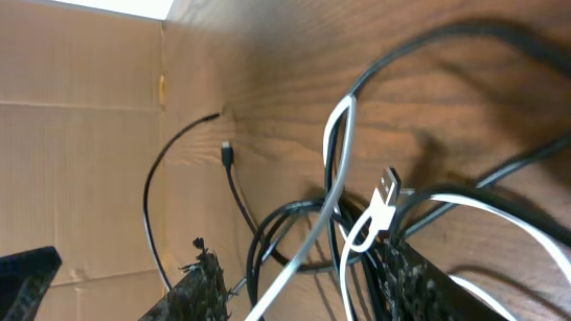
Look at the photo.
**From where this photo was taken, how far away is point x=193, y=105? Report lengths in mm. No need to be exact.**
542 millimetres

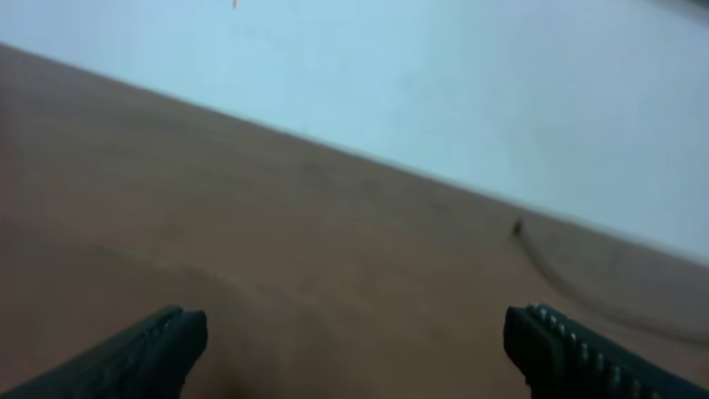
**From where this photo was taken, how far away is point x=246, y=222? Report lengths in mm. No need to be exact.**
376 millimetres

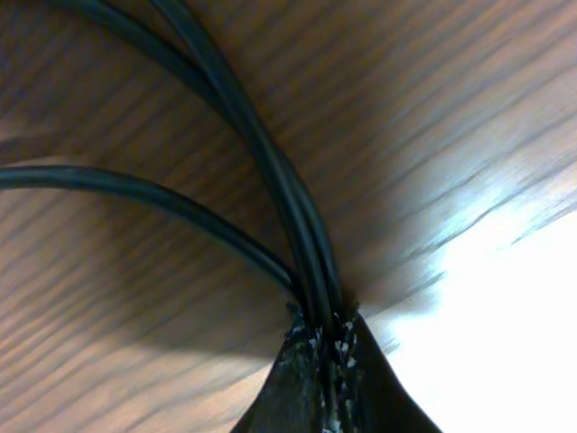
**From where this photo was taken, how far away is point x=39, y=231? Report lengths in mm. No need to be exact.**
100 millimetres

